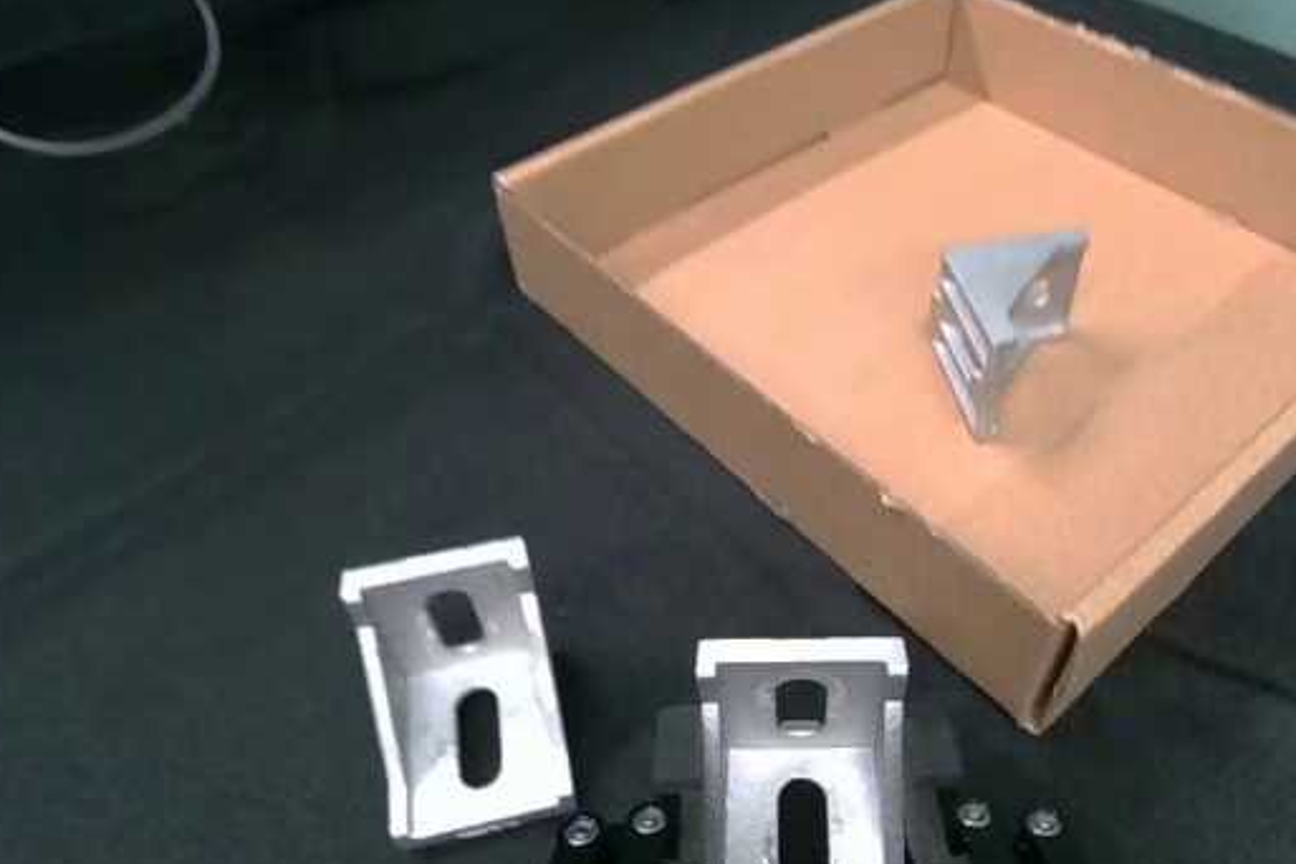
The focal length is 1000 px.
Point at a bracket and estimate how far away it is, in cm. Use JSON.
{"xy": [1001, 299], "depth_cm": 25.0}
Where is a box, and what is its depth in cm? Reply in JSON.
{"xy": [744, 236], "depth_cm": 32.8}
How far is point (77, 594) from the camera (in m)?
0.235
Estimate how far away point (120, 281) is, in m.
0.315
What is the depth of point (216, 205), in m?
0.343
